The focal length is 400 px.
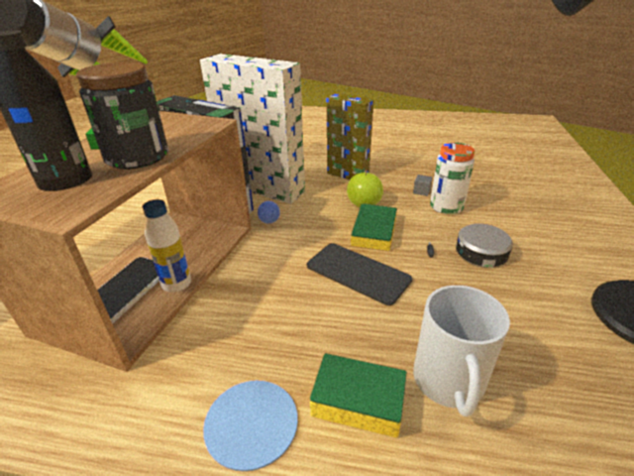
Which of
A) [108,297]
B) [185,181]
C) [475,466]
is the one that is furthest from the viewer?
[185,181]

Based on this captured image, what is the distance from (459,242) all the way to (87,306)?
1.771ft

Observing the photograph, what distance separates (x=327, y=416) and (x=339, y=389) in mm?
33

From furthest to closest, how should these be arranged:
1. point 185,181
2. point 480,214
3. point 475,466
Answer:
point 480,214 → point 185,181 → point 475,466

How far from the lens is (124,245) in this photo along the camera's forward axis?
0.718 metres

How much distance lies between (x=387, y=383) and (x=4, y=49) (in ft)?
1.659

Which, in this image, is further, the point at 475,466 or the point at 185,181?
the point at 185,181

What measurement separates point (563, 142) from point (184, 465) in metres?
1.127

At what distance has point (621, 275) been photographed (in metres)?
0.628

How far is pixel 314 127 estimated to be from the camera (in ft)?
3.880

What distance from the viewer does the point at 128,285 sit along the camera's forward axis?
60.5 centimetres

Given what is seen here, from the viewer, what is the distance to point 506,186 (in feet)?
2.844

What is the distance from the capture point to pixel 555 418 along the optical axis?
1.440ft

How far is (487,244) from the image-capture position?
2.105ft

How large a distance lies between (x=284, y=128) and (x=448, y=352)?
49.2 cm

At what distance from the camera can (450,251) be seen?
686 millimetres

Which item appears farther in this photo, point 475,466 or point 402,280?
point 402,280

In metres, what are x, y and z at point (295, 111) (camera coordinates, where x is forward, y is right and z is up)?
(0.743, -0.039, 0.234)

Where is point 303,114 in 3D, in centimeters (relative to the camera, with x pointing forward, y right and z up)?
(127.8, -4.3, 39.3)

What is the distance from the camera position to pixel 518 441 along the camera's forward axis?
0.420 metres

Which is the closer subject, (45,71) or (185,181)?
(45,71)

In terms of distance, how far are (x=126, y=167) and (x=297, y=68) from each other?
14.45 inches

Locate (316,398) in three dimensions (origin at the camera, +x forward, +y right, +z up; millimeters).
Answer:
(426, -1, -170)
